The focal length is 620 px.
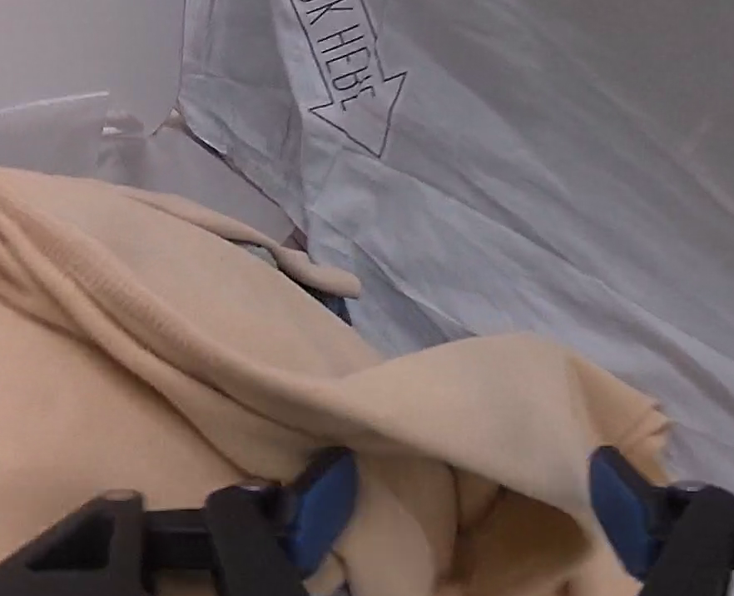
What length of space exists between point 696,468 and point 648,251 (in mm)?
100

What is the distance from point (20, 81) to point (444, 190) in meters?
0.326

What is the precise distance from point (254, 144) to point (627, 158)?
0.262 meters

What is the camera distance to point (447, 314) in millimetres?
326

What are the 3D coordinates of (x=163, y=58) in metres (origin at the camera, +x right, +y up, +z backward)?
(-0.170, 0.189, -0.455)

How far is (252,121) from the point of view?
16.24 inches

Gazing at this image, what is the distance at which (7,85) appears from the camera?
0.381m

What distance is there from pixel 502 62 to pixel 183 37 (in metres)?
0.298

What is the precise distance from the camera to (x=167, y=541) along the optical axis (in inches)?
3.36

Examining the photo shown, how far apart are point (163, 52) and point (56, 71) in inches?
3.56

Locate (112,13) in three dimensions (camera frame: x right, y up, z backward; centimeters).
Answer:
(-20.2, 21.2, -40.9)

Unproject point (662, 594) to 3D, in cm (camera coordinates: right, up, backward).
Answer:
(3.1, -3.3, -5.7)

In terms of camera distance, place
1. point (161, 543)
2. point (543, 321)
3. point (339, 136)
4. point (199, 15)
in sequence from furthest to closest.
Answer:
1. point (199, 15)
2. point (339, 136)
3. point (543, 321)
4. point (161, 543)

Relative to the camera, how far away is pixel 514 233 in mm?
298

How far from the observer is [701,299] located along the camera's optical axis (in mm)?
231

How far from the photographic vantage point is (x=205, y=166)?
0.480 meters

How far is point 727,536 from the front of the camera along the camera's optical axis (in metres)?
0.067

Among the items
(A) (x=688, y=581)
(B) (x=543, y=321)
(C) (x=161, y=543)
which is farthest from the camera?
(B) (x=543, y=321)

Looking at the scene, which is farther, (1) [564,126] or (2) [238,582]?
(1) [564,126]

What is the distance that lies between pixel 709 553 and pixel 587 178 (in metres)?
0.220

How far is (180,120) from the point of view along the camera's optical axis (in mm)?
485

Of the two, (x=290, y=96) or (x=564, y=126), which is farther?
(x=290, y=96)

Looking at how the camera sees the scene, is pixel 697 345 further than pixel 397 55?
No
